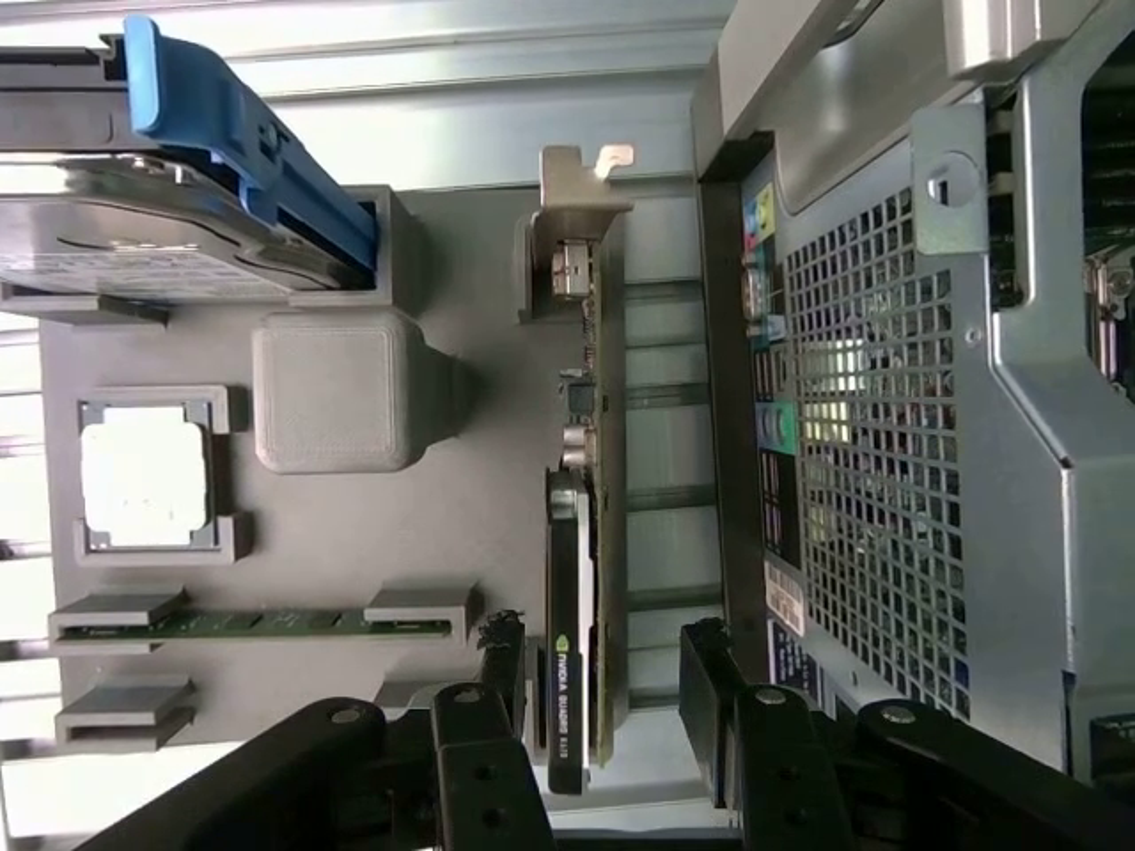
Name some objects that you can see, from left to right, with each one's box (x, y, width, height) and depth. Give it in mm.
gray plastic block: [0, 284, 168, 44]; 222 mm
hard drive: [0, 154, 371, 149]; 142 mm
gray plastic block: [48, 585, 140, 71]; 247 mm
gray plastic block: [55, 675, 138, 78]; 243 mm
gray plastic block: [73, 512, 181, 55]; 254 mm
gray plastic block: [80, 385, 168, 49]; 251 mm
gray plastic block: [254, 310, 204, 163]; 123 mm
gray plastic block: [289, 186, 137, 128]; 229 mm
gray plastic block: [364, 589, 118, 55]; 244 mm
metal computer case: [777, 2, 358, 778]; 127 mm

